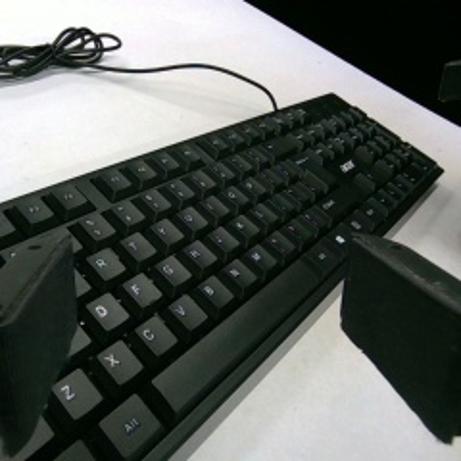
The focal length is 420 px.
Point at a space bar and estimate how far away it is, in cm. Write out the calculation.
Position in the image: (189, 379)
Endpoints: (222, 325), (247, 352)
Apparent size = sqrt((247 - 222)^2 + (352 - 325)^2) = 37 px
Real size ≈ 1.5 cm
Depth = focal length * real size / apparent size = 420 * 1.5 / 37 = 17.0 cm
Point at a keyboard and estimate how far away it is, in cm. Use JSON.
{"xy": [208, 225], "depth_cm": 21.8}
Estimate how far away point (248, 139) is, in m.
0.293
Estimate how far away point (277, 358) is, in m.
0.197
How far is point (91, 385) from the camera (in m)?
0.145
